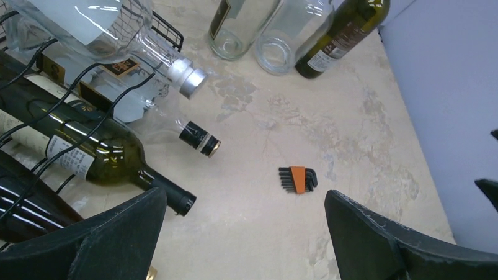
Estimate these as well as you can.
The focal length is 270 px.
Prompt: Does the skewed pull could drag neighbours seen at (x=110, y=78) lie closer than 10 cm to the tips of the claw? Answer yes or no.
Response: No.

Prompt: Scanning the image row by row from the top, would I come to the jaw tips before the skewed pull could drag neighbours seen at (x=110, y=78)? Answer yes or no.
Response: No.

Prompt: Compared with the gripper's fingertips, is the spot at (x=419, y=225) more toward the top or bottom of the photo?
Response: Bottom.

